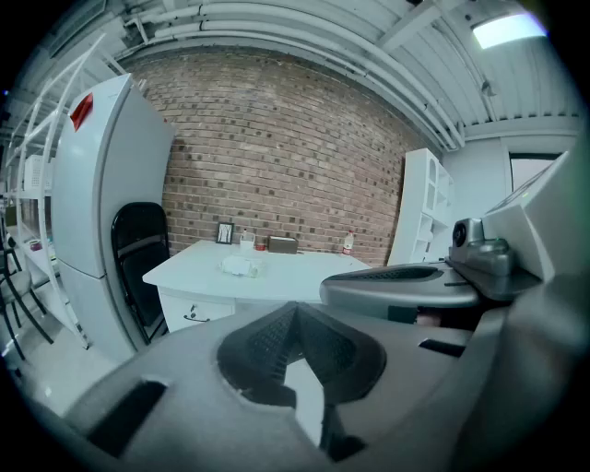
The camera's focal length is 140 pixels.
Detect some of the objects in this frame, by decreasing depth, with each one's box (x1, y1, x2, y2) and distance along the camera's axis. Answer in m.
1. plastic bottle: [342, 230, 354, 255], 1.021 m
2. plastic bottle: [240, 229, 255, 251], 0.964 m
3. brown box: [267, 236, 299, 254], 0.915 m
4. black picture frame: [216, 221, 234, 244], 0.910 m

